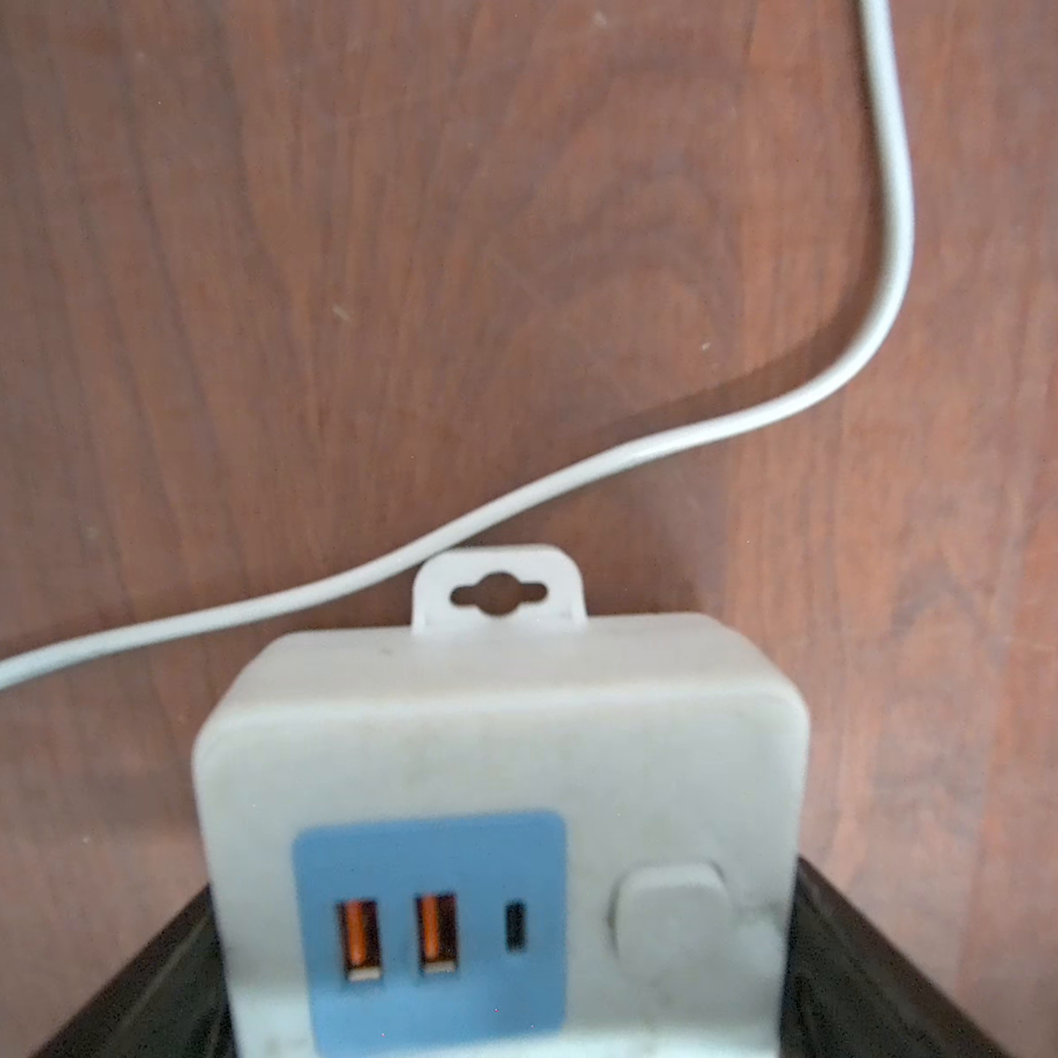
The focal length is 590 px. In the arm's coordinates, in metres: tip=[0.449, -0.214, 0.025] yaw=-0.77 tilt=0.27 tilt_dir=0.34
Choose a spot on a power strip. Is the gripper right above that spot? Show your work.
Power strip: at (497, 802)
Where the gripper would land: (522, 870)
Error right in the image ≈ -0.005 m
Error up in the image ≈ 0.027 m
Image right, in the arm's axes = (cos(yaw), sin(yaw)) = (cos(-0.77), sin(-0.77)) = (0.718, -0.696)
Image up, in the arm's axes = (-sin(yaw), cos(yaw)) = (0.696, 0.718)
Move = error right × image right + error up × image up = -0.005 × (0.718, -0.696) + 0.027 × (0.696, 0.718) = (0.015, 0.023) m
Goal = tip + move = (0.449, -0.214) + (0.015, 0.023) = (0.464, -0.191) m
Length of the move = √(0.015² + 0.023²) = 0.027 m
Lined up (within 0.02 m)? 0.027 ≥ 0.02, so no
